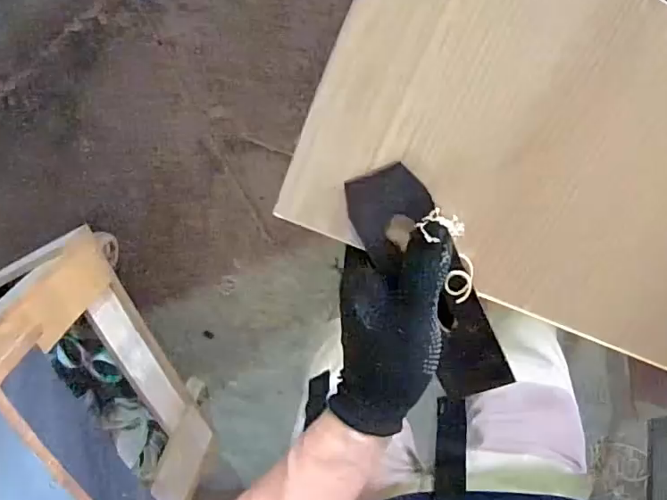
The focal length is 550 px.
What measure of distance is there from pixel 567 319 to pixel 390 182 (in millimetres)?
151

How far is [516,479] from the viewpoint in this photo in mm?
493

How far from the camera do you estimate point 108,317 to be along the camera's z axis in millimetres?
1116

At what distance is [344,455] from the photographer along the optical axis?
0.340 m

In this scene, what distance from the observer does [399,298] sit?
328 mm

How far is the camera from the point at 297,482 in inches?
13.36

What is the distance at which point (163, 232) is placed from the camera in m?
1.310

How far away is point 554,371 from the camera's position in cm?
62.3

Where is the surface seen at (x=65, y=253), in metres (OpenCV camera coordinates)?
(-0.535, 0.001, 1.003)

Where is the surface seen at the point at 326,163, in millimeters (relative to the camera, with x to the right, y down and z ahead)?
(-5, -50, 318)

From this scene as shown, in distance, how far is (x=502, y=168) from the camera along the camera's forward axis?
30.7 cm

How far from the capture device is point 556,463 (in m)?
0.516

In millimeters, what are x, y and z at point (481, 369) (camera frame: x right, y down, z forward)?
(101, 82, 363)
